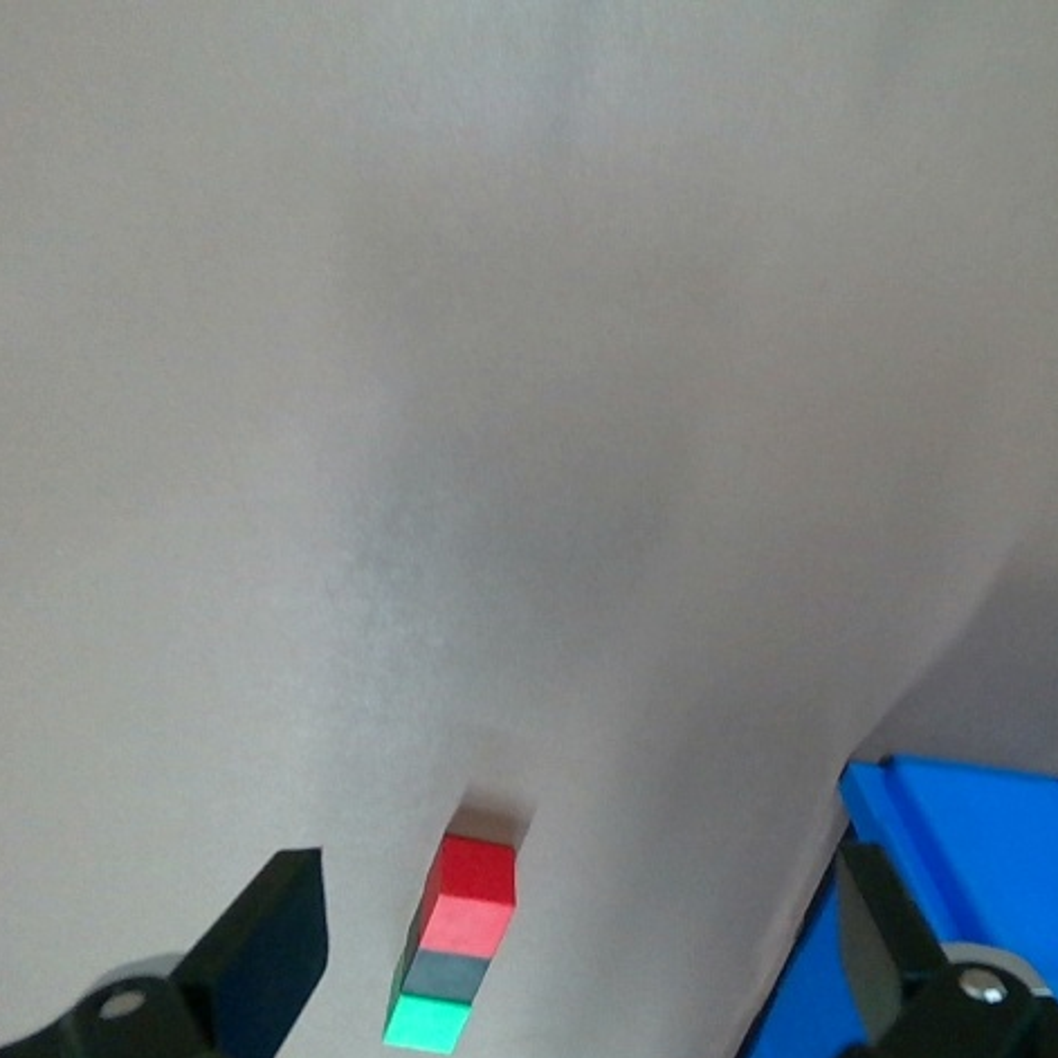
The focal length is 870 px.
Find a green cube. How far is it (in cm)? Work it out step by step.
Position in the image: (425, 1023)
Endpoints: (389, 1018), (460, 1030)
Size in pixels = sqrt((460 - 389)**2 + (1030 - 1018)**2) = 72 px
True size ~ 3.4 cm
Depth = focal length * true size / size in pixels = 870 * 3.4 / 72 = 41.1 cm
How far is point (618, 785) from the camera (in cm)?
40.6
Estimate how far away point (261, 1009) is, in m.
0.12
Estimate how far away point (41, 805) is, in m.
0.38
